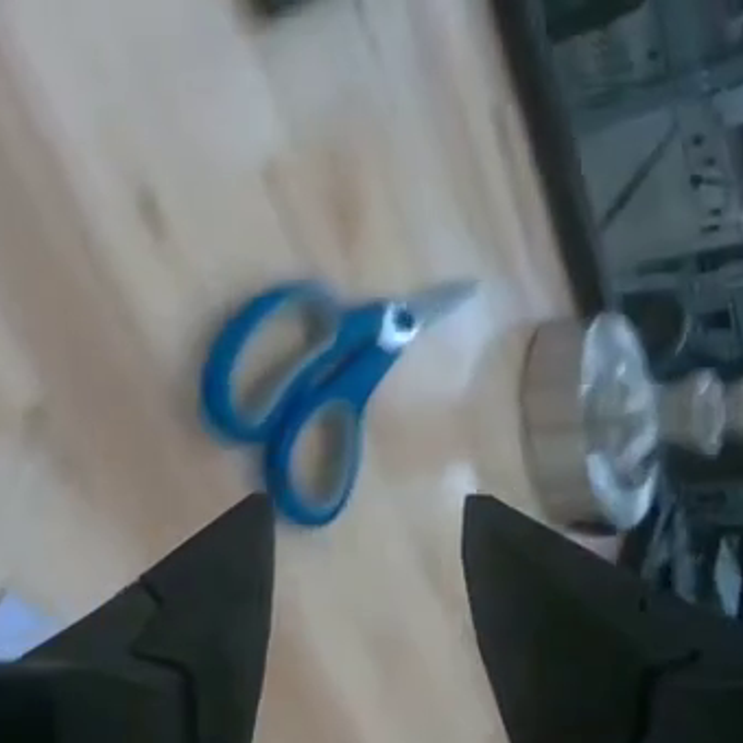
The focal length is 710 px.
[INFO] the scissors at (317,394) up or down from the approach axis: down
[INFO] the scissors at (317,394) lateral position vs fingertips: 6 mm left
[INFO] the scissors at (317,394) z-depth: 232 mm
